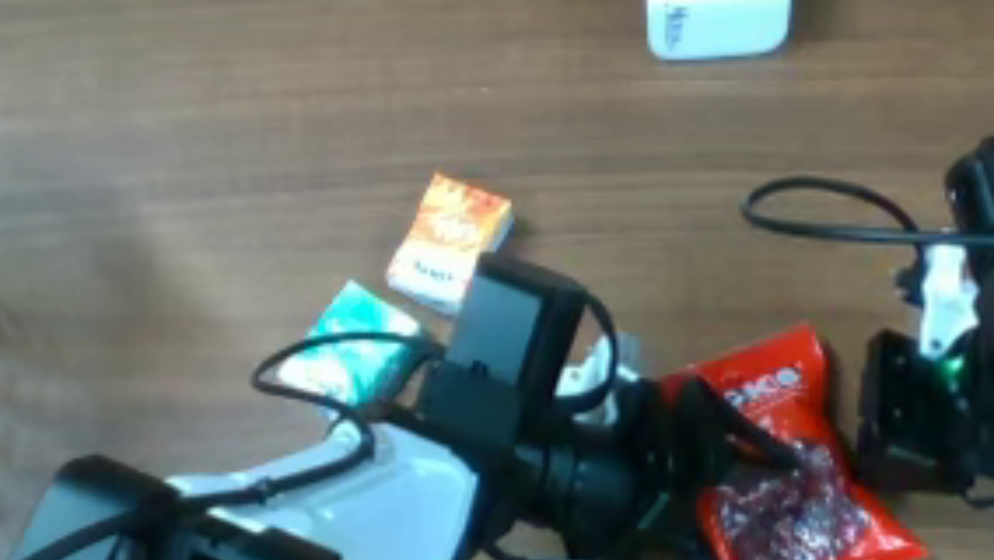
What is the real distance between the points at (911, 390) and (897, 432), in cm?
2.9
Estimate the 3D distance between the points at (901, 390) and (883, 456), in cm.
3.6
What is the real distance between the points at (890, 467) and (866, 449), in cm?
2.0
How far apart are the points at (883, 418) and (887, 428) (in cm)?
0.6
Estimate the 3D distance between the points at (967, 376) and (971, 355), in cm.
1.1
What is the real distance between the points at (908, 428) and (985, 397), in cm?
4.9
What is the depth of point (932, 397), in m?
0.824
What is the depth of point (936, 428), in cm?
82.8
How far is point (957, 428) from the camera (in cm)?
81.9
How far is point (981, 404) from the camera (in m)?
0.798
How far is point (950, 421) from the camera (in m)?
0.819
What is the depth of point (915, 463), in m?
0.838
